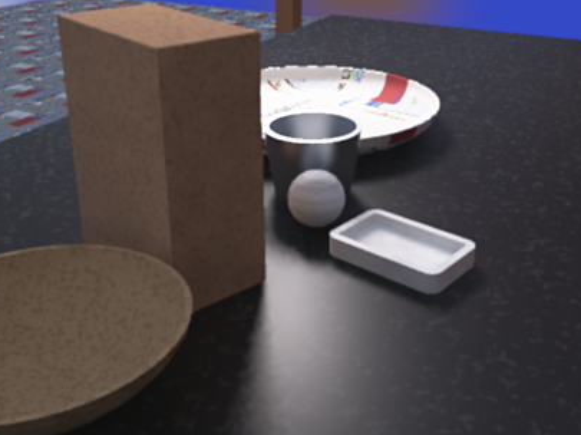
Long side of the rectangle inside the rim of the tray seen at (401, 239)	7.3 cm
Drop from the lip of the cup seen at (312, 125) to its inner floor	5.1 cm
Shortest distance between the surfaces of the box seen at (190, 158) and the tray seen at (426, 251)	5.2 cm
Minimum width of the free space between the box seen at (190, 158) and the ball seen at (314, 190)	5.5 cm
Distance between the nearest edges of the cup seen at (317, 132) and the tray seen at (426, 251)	4.4 cm
